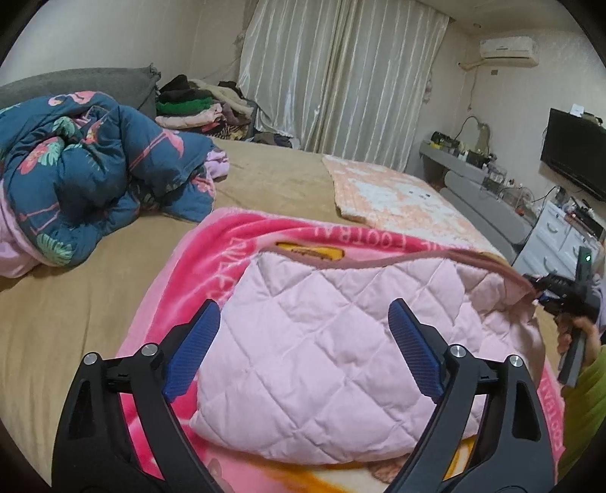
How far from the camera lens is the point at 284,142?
2181mm

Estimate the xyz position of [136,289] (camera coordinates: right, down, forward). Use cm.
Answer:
(-32.4, 9.3, 36.7)

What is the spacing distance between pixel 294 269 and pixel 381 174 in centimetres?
126.7

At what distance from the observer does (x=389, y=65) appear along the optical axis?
1.924 metres

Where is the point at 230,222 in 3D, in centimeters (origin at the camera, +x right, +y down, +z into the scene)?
(-17.4, -4.8, 54.8)

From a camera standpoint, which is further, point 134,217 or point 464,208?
point 464,208

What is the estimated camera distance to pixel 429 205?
3.424ft

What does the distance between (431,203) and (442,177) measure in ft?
5.095

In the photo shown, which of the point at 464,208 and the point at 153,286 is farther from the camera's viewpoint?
the point at 464,208

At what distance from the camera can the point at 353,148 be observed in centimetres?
250.4

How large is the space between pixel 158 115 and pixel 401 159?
8.570ft

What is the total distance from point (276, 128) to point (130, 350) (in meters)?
2.548

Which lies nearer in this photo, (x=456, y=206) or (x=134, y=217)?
(x=134, y=217)

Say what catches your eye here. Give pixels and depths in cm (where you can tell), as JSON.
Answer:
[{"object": "rumpled blue flamingo duvet", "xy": [94, 170]}, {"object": "tan bed", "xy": [57, 310]}, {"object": "bright pink cartoon blanket", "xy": [212, 242], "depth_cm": 48.8}, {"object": "TV", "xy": [575, 159]}, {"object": "pale pink quilted jacket", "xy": [341, 341]}, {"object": "orange-and-white blanket", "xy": [398, 197], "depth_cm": 104.1}]

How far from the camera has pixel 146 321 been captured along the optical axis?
0.312 metres

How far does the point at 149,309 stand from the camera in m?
0.333

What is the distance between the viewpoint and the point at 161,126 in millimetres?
1439

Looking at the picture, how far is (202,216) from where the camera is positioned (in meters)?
0.600
